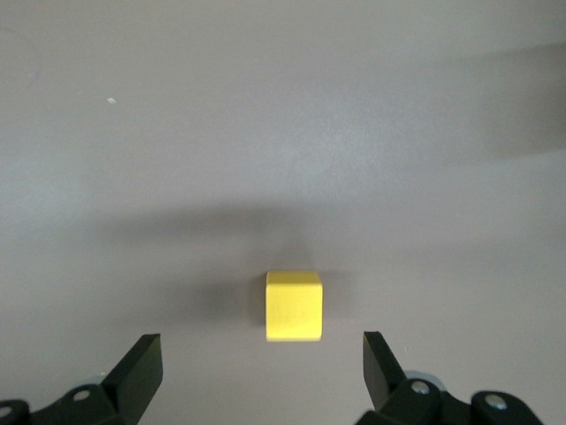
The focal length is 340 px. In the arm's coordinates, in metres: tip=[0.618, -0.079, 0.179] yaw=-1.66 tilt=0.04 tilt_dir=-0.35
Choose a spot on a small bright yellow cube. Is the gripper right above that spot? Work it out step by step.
Small bright yellow cube: at (294, 291)
Going straight down, the gripper lands at: (270, 259)
Error right in the image: about 0.021 m
Error up in the image: about -0.017 m
Image right, in the arm's axes = (cos(yaw), sin(yaw)) = (cos(-1.66), sin(-1.66)) = (-0.089, -0.996)
Image up, in the arm's axes = (-sin(yaw), cos(yaw)) = (0.996, -0.089)
Move = error right * image right + error up * image up = 0.021 * (-0.089, -0.996) + (-0.017) * (0.996, -0.089) = (-0.019, -0.019) m
New position = tip + move = (0.618, -0.079) + (-0.019, -0.019) = (0.599, -0.098) m
Distance to move = sqrt((-0.019)^2 + (-0.019)^2) = 0.027 m
Lined up (within 0.02 m)? 0.027 >= 0.02, so no
